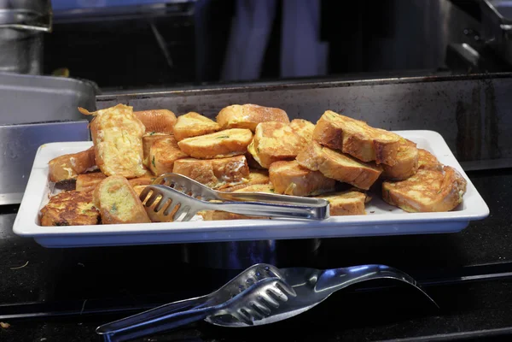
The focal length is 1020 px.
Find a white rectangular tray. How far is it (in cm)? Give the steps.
Position in the image: (246, 227)
Edges: (17, 220), (488, 209)
Size in pixels = √((488 − 17)² + (220 − 209)²) = 471 px
True size ≈ 50.0 cm
Distance from the camera = focal length × true size ÷ size in pixels = 1020 × 50.0 ÷ 471 = 108.3 cm
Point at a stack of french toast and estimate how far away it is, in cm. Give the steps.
Position in the image: (241, 162)
Edges: (50, 166), (453, 169)
Size in pixels = √((453 − 50)² + (169 − 166)²) = 403 px
True size ≈ 46.6 cm
Distance from the camera = focal length × true size ÷ size in pixels = 1020 × 46.6 ÷ 403 = 117.9 cm
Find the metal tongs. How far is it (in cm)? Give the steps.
Position in the image: (225, 201)
Edges: (140, 194), (328, 209)
Size in pixels = √((328 − 140)² + (209 − 194)²) = 189 px
True size ≈ 20.5 cm
Distance from the camera = focal length × true size ÷ size in pixels = 1020 × 20.5 ÷ 189 = 110.6 cm
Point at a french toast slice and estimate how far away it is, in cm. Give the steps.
Position in the image: (357, 138)
Edges: (316, 125), (397, 152)
Size in pixels = √((397 − 316)² + (152 − 125)²) = 85 px
True size ≈ 9.7 cm
Distance from the camera = focal length × true size ÷ size in pixels = 1020 × 9.7 ÷ 85 = 116.4 cm
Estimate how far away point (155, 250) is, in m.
1.199
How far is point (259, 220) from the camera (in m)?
1.082
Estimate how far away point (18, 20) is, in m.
1.561
